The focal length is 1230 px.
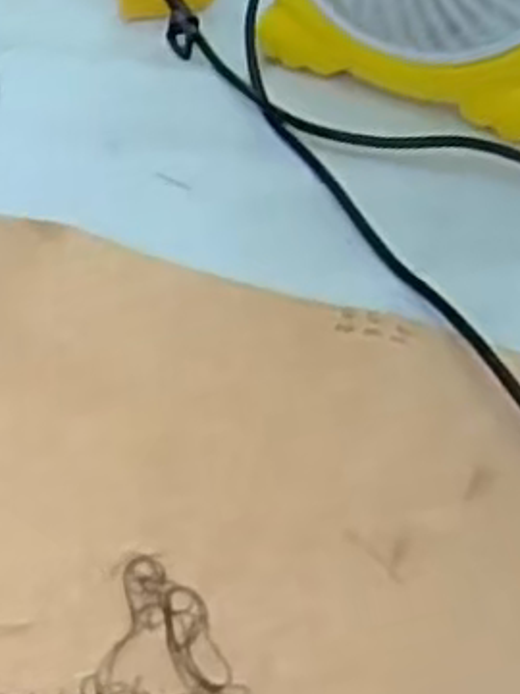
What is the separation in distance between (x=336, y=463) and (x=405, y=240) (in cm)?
14.3

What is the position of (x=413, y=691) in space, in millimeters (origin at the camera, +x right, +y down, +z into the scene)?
(52, 118, 450)

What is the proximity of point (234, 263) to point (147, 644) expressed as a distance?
0.715 feet

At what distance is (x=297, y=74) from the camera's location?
71.7cm

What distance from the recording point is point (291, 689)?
447 mm

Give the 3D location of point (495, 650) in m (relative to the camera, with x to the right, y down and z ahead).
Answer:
(0.082, 0.105, 0.459)

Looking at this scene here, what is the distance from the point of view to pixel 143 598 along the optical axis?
0.47 meters

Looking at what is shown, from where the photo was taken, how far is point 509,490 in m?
0.50

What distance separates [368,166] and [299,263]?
3.11 inches

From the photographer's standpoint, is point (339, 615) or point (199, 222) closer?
point (339, 615)

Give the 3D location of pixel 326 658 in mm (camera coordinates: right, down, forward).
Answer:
(23, 109, 456)

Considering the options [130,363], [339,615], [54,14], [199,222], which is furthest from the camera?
[54,14]

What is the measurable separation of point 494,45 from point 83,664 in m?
0.38

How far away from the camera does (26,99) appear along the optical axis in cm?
69.7

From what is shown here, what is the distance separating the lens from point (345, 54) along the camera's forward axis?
0.71 meters

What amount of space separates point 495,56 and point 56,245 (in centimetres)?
24.8

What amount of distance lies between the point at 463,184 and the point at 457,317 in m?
0.10

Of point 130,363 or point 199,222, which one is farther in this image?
point 199,222

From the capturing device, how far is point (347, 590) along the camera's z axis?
476 millimetres

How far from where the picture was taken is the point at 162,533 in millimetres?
491

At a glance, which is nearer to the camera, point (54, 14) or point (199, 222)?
point (199, 222)

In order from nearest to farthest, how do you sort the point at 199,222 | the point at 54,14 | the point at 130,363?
the point at 130,363, the point at 199,222, the point at 54,14

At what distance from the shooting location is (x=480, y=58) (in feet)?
2.12
